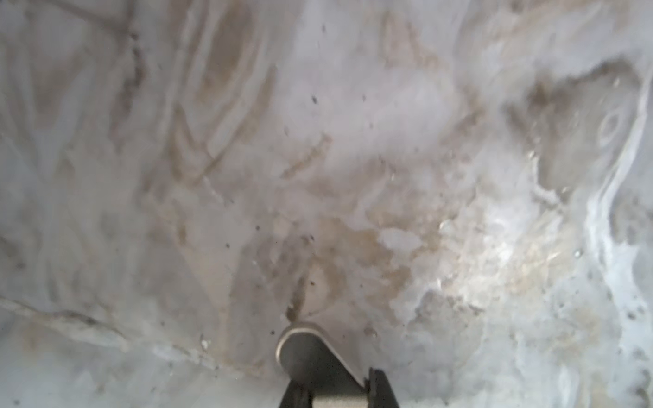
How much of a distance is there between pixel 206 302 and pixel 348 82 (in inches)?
3.16

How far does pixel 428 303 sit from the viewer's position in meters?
0.097

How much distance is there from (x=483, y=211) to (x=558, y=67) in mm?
41

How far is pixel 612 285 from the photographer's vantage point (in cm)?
8.9

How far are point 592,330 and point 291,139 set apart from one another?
0.108 metres

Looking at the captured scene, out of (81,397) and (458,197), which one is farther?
(81,397)

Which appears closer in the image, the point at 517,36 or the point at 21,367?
the point at 517,36

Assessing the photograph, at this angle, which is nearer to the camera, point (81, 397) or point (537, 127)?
point (537, 127)

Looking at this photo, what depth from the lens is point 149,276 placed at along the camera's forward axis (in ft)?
0.351

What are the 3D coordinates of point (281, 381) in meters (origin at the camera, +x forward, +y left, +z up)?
(0.109, 0.015, -0.058)

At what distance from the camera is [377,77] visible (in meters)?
0.088

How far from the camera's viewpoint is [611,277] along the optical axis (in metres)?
0.089

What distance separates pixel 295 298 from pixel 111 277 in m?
0.063

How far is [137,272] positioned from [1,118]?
0.060m

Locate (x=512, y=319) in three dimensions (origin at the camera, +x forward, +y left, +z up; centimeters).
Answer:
(9.5, -5.9, -3.4)

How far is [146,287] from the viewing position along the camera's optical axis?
0.354 ft

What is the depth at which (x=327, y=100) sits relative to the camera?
0.296ft

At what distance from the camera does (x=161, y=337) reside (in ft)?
0.364

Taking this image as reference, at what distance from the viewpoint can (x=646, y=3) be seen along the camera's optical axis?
0.076 metres

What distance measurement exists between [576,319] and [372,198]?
0.073 meters

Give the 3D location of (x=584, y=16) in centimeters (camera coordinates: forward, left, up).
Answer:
(7.9, -6.7, 4.6)
